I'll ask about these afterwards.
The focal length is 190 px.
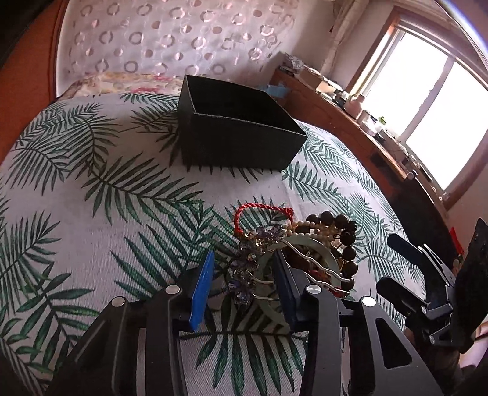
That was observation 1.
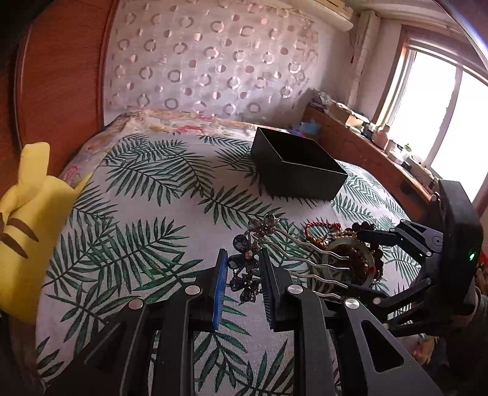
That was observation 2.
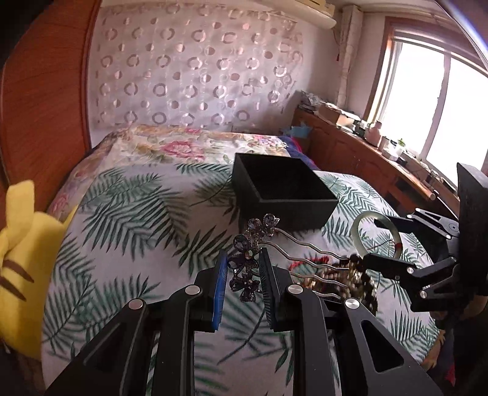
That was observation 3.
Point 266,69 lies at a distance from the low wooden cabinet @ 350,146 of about 1217 millimetres.
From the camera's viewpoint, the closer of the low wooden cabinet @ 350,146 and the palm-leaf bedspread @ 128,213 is the palm-leaf bedspread.
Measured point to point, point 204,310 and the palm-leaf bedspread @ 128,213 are 217 millimetres apart.
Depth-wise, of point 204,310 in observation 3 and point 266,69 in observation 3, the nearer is point 204,310 in observation 3.
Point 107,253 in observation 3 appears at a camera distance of 172 millimetres.
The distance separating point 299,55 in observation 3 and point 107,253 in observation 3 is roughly 2434 millimetres.
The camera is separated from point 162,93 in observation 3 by 1544 millimetres.
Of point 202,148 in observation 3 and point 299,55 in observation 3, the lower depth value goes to point 202,148 in observation 3.
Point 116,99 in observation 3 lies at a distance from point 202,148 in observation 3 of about 1372 millimetres.
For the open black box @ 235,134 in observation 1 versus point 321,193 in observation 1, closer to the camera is the open black box @ 235,134 in observation 1.
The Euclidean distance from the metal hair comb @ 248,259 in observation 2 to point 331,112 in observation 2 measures 2125 millimetres.
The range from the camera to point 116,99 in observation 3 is 1381 millimetres.
